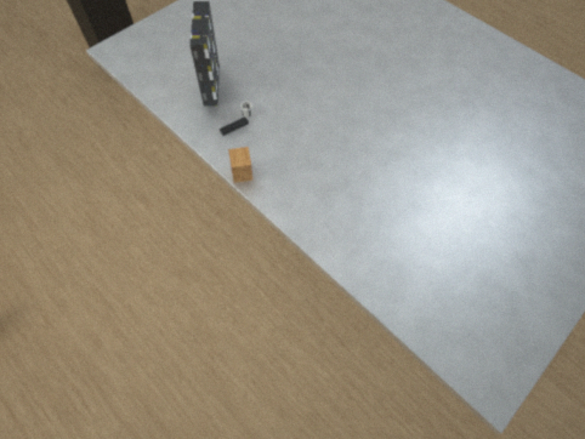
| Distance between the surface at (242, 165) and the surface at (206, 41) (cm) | 32.6 cm |
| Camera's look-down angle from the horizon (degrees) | 62° |
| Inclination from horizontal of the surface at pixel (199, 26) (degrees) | 0° |
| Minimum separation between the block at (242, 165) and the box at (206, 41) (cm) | 22.1 cm |
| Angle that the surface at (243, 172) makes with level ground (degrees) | 90° |
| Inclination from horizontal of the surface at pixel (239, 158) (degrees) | 0° |
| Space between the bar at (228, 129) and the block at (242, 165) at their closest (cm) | 10.5 cm |
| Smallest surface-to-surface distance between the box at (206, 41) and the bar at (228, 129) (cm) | 8.8 cm |
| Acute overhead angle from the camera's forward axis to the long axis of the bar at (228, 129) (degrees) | 53° |
